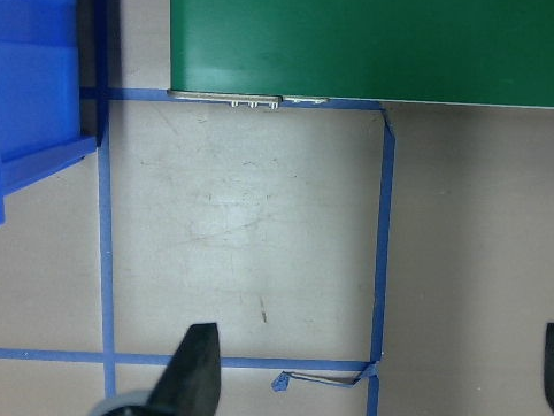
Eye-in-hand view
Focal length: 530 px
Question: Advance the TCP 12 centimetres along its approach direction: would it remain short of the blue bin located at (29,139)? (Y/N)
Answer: Y

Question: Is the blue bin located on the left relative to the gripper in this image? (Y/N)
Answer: Y

